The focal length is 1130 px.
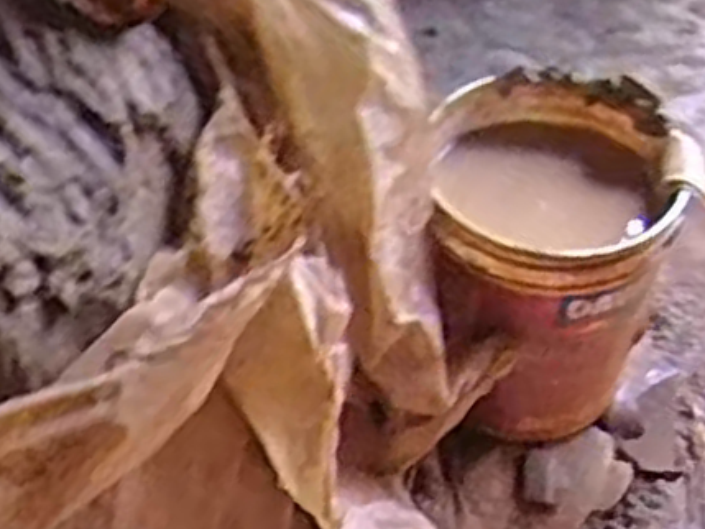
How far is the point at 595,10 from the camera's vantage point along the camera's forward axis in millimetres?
1200

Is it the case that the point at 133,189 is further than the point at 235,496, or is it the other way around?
the point at 235,496

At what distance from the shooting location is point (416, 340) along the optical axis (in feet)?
2.139

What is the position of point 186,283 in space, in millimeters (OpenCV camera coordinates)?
(-78, 9, 542)

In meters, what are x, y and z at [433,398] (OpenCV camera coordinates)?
(0.048, 0.080, 0.665)

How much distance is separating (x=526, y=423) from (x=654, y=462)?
0.436 feet

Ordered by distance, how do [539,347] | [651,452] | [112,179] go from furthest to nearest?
[651,452], [539,347], [112,179]

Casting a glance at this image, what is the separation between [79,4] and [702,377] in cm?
55.3

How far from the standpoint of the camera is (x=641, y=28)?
3.848 ft

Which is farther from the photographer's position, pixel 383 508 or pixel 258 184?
pixel 383 508

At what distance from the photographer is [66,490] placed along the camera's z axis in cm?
45.7

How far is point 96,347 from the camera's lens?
524 mm

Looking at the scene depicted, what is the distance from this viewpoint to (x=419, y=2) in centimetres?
114.6

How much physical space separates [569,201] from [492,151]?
0.219 feet

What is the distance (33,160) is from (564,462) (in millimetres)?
435

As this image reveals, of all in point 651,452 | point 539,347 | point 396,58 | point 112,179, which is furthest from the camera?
point 651,452

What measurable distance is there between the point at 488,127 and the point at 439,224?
0.131 meters

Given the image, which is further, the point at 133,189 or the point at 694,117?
the point at 694,117

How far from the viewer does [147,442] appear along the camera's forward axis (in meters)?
0.471

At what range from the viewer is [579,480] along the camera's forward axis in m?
0.789

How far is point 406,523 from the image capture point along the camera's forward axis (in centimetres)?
67.8

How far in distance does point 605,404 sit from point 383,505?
0.644ft

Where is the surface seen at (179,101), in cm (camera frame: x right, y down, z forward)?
(-8.8, -8.4, 60.2)
